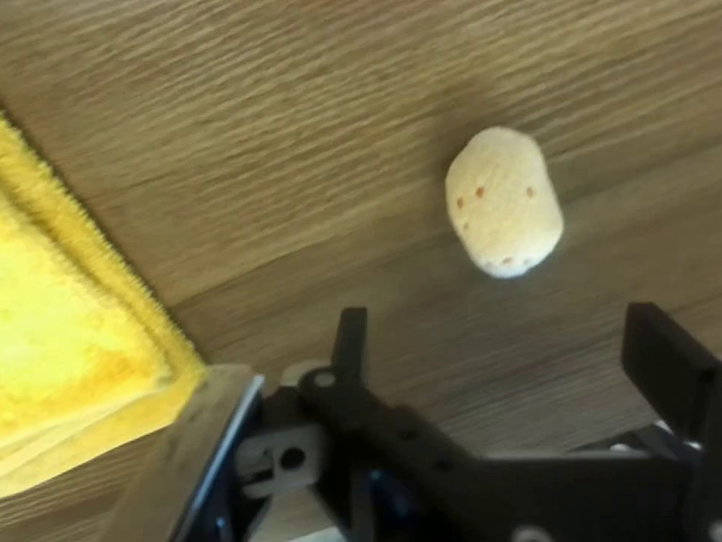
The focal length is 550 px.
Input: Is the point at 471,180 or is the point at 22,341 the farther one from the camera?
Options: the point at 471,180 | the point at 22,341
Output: the point at 22,341
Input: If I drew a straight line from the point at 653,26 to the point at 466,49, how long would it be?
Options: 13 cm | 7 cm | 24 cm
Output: 7 cm
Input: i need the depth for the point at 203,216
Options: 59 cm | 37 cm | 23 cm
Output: 23 cm
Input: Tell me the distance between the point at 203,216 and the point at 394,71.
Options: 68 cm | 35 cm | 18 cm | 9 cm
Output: 9 cm
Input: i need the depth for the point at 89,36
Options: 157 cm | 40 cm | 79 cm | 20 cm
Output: 20 cm
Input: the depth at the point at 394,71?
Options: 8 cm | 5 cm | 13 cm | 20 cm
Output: 20 cm
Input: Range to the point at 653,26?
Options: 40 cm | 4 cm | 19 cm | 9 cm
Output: 19 cm
